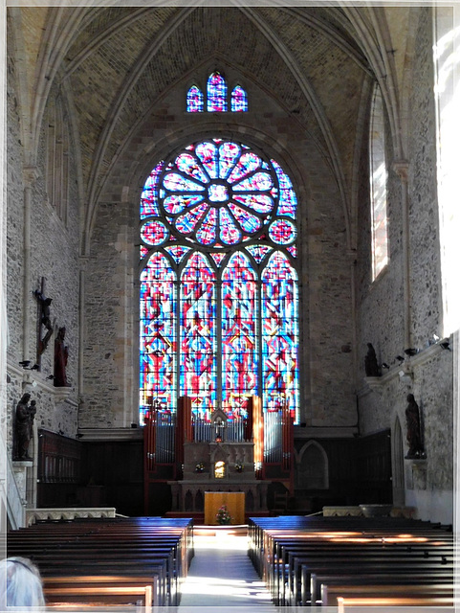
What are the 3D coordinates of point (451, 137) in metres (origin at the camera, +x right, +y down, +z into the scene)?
(3.95, -3.00, 16.28)

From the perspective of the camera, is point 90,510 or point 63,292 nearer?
point 90,510

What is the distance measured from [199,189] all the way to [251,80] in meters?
3.74

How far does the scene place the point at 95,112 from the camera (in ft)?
87.3

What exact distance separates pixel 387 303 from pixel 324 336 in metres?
5.21

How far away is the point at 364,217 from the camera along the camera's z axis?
25828 mm

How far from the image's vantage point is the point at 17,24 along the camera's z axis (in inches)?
776

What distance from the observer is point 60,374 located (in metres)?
23.0

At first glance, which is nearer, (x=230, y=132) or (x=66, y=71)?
(x=66, y=71)

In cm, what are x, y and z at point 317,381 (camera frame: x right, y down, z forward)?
(257, 222, 2700)

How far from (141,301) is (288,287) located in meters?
4.50

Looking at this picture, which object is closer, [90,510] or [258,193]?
[90,510]

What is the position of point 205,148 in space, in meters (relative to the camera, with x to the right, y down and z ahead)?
(-0.79, -4.97, 28.91)

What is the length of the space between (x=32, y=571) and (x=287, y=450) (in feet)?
71.2

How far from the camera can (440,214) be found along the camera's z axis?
17.2 meters

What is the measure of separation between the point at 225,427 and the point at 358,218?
7.32 meters

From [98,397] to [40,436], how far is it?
563 cm

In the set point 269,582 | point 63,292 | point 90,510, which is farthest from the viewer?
point 63,292

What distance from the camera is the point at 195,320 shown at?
90.8 ft

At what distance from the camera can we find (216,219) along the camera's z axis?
2848 cm

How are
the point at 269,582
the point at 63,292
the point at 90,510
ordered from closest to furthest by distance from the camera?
the point at 269,582
the point at 90,510
the point at 63,292

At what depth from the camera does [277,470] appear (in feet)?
84.1

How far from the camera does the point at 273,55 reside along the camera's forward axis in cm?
2705
